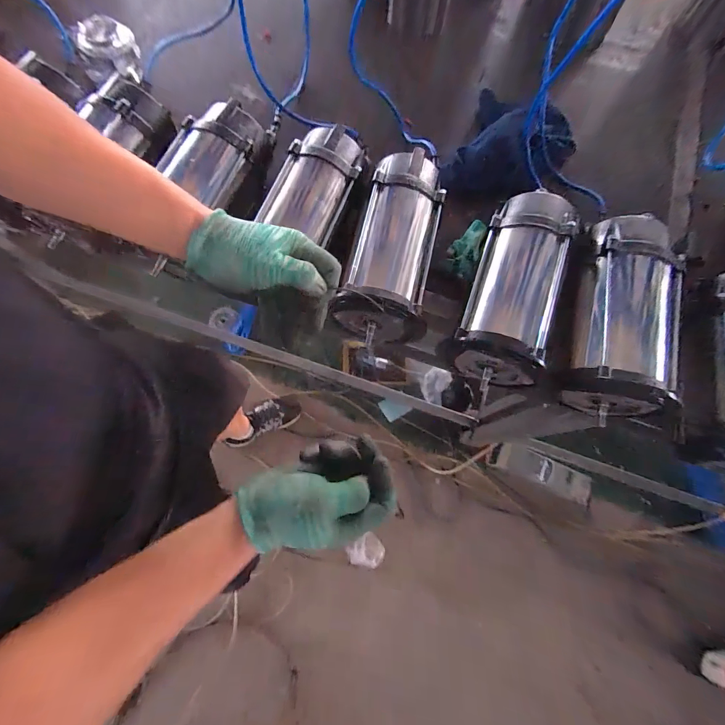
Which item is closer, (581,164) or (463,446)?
(581,164)

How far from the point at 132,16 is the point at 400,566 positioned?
1.689m

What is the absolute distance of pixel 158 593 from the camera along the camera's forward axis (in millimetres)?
273

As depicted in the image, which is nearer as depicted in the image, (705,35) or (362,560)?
(705,35)

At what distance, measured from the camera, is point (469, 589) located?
1134 mm

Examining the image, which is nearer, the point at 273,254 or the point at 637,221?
the point at 273,254

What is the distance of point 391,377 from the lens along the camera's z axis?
1.304 meters

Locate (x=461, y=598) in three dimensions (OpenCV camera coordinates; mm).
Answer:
(319, 762, 1122)

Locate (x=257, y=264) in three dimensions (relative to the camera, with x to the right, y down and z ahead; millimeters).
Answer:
(-95, -89, 316)

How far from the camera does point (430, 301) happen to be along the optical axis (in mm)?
564

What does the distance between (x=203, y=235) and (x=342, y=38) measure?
100.3 cm

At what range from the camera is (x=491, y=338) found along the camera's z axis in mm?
407

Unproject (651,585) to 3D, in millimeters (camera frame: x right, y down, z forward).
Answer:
(982, 758, 1181)

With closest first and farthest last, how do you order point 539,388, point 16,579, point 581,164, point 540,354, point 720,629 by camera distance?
point 16,579 → point 540,354 → point 539,388 → point 581,164 → point 720,629

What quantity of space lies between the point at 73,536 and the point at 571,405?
59.1 cm

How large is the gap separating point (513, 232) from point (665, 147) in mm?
443

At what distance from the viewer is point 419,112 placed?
3.069 feet

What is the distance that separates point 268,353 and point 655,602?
154.0cm

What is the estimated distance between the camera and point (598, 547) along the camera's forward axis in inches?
47.73

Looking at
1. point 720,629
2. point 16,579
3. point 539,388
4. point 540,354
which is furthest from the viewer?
point 720,629

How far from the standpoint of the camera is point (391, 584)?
3.834 ft

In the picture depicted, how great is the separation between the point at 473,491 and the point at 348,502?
108.4 centimetres

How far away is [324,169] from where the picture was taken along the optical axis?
1.657 ft
